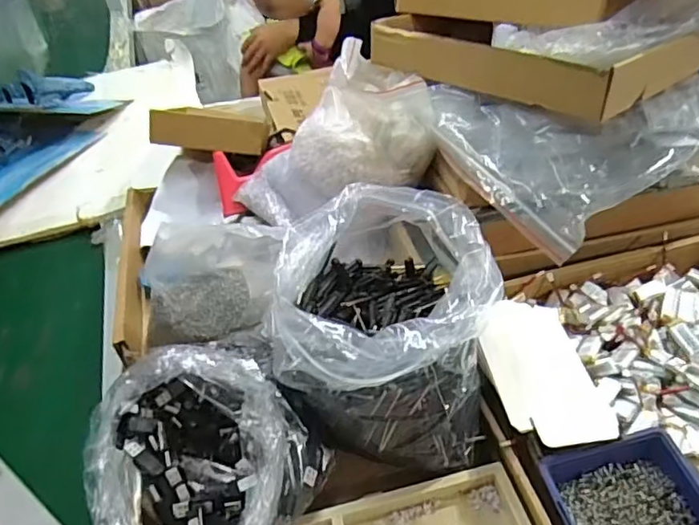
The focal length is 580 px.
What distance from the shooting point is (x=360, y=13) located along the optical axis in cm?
137.8

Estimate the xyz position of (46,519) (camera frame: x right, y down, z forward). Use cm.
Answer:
(-19.6, 16.6, 37.7)

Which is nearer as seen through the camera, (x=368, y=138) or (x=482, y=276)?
(x=482, y=276)

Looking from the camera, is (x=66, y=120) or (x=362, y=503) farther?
(x=66, y=120)

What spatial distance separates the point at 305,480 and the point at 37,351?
452 millimetres

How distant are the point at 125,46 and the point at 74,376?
1.055m

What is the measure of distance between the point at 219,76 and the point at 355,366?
1.682 meters

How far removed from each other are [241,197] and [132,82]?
607 mm

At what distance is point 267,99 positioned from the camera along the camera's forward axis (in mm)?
1189

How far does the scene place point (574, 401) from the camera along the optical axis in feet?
1.817

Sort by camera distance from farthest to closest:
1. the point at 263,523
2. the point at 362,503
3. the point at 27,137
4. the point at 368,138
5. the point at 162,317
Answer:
the point at 27,137 → the point at 368,138 → the point at 162,317 → the point at 362,503 → the point at 263,523

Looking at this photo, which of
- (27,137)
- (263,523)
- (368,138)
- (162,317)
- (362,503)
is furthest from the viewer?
(27,137)

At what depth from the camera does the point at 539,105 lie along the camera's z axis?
2.230ft

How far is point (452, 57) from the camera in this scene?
72.6 centimetres

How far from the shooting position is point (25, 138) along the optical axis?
1122 mm

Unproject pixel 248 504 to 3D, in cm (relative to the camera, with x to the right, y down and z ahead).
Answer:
(-8.7, 20.8, 50.3)

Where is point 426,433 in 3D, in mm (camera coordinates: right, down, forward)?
(68, 152, 521)

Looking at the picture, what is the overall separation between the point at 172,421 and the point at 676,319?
542 millimetres

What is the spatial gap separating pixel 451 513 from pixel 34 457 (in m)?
0.469

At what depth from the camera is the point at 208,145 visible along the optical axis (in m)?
0.861

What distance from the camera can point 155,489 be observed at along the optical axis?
536mm

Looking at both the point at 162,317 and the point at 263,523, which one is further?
the point at 162,317

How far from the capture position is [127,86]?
1264 millimetres
